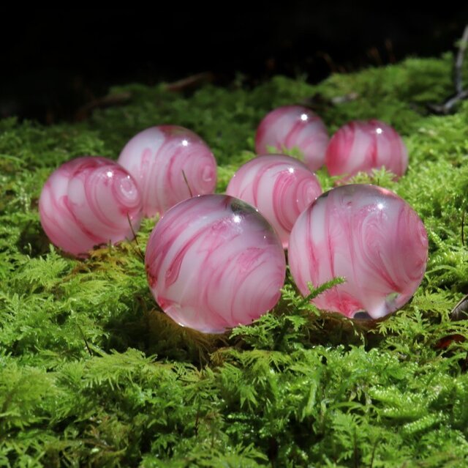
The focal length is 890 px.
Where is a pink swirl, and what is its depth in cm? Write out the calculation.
Location: (215, 264)
Opposite edges: (151, 234), (279, 293)
Apparent size = √((279 − 151)² + (293 − 234)²) = 141 px
True size ≈ 2.2 cm
Depth = focal length × true size / apparent size = 890 × 2.2 / 141 = 13.9 cm
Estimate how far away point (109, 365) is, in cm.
13.3
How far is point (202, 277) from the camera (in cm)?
13.6
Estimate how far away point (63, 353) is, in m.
0.14
